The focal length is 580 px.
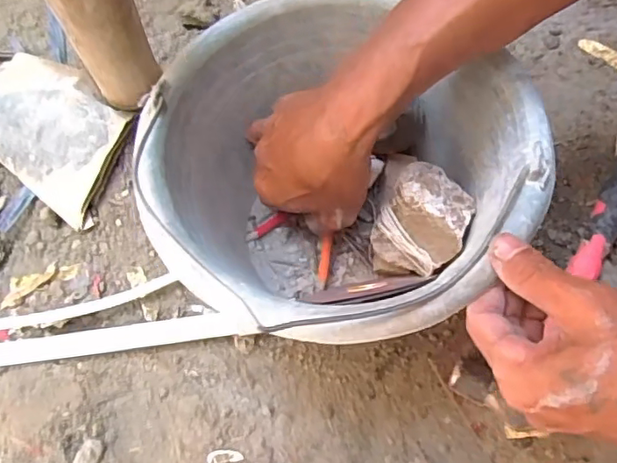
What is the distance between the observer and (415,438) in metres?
0.468

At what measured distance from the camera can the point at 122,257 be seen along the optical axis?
0.541 meters

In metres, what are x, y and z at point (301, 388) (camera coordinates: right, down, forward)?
(-0.006, 0.133, 0.488)

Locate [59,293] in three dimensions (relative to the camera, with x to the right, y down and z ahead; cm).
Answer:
(-22.8, 5.6, 53.2)

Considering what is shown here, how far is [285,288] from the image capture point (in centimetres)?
47.6

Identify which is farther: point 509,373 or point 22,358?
point 22,358

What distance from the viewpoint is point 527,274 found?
0.987 feet

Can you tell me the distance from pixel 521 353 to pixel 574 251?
24.3 centimetres

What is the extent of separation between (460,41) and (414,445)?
316 mm

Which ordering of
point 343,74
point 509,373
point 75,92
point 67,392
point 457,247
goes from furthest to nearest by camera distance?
point 75,92 → point 67,392 → point 457,247 → point 343,74 → point 509,373

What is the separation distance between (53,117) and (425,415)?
433 millimetres

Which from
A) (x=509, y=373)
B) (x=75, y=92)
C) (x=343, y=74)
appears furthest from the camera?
(x=75, y=92)

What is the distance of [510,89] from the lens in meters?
0.372

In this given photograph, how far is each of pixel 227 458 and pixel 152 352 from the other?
113 mm

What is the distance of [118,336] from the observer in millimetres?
507

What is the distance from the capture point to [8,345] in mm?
511

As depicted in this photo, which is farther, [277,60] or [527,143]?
[277,60]

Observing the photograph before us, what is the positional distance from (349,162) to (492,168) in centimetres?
10.9

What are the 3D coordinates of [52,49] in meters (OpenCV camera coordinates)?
(-0.276, -0.196, 0.627)

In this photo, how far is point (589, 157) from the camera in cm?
52.0

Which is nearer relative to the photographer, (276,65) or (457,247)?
(457,247)

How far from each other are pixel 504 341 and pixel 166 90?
0.867ft

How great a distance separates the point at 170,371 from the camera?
19.87 inches
